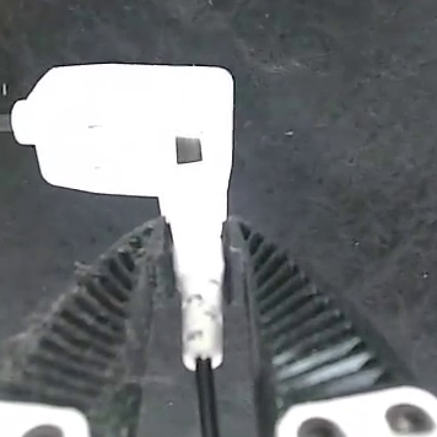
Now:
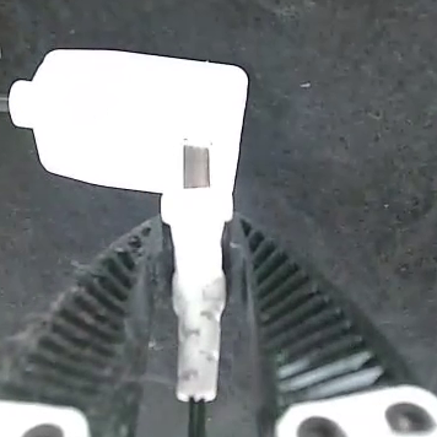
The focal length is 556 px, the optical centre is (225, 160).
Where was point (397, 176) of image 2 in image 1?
[366, 216]
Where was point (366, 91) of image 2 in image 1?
[341, 141]
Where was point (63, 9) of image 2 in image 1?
[69, 55]
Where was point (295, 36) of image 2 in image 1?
[280, 90]
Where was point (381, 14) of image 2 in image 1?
[357, 75]
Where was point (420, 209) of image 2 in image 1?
[387, 247]
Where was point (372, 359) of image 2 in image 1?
on the gripper
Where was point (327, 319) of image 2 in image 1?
on the gripper
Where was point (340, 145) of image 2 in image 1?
[317, 187]
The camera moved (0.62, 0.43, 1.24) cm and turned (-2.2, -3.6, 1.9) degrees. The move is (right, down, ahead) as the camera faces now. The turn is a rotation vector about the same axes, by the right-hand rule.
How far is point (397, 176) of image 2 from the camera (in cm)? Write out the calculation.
Same point in image 1: (366, 216)
Lens distortion: small
Corrected for the turn = (366, 216) rotated by (2.2, 3.6, -1.9) degrees = (405, 190)
Shift in y = 190 - 176 = 14 px
Pixels from centre = 190 - 160 = 30 px
Depth = (focal length * move down - pixels from centre * move ahead) / shift = (556 * 0.43 - 30 * 1.24) / 14 = (239.08 - 37.2) / 14 = 201.88 / 14 = 14.4 cm
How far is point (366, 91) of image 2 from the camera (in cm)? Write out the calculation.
Same point in image 1: (341, 141)
Lens distortion: small
Corrected for the turn = (341, 141) rotated by (2.2, 3.6, -1.9) degrees = (377, 115)
Shift in y = 115 - 91 = 24 px
Pixels from centre = 115 - 160 = -45 px
Depth = (focal length * move down - pixels from centre * move ahead) / shift = (556 * 0.43 - (-45) * 1.24) / 24 = (239.08 - (-55.8)) / 24 = 294.88 / 24 = 12.3 cm
